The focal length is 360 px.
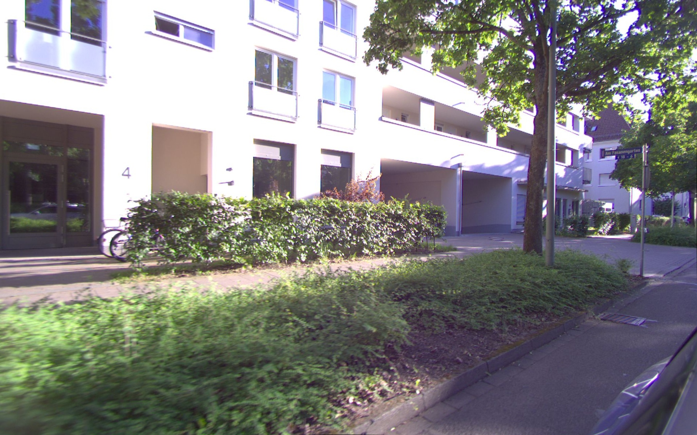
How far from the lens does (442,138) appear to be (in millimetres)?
18802

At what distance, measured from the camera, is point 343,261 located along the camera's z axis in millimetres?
9274

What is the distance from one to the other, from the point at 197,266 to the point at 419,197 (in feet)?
53.3

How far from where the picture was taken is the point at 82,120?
10.4 m

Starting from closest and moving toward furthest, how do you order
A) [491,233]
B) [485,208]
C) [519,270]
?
1. [519,270]
2. [491,233]
3. [485,208]

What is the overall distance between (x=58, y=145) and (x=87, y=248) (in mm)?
3085

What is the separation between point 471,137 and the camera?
24729mm

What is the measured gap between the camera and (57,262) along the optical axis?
26.7 feet

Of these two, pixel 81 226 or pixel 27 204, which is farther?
pixel 81 226

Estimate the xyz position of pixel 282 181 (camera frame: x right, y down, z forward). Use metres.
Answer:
(-2.65, -1.34, 15.50)

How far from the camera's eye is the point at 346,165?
14.9m

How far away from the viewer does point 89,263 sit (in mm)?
7916

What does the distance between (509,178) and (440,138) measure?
8277 mm

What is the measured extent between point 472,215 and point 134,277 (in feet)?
77.9

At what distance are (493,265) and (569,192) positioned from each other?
28.9 meters

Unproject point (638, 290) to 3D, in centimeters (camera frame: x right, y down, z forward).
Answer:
(590, 148, 721)

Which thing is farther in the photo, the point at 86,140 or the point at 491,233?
the point at 491,233

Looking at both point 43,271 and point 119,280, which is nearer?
point 119,280

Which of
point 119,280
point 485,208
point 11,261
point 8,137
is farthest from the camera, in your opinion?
point 485,208

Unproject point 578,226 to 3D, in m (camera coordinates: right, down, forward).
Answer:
(13.91, 0.73, 21.35)

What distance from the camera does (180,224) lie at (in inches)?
275

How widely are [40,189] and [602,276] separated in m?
14.3

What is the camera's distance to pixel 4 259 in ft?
27.4
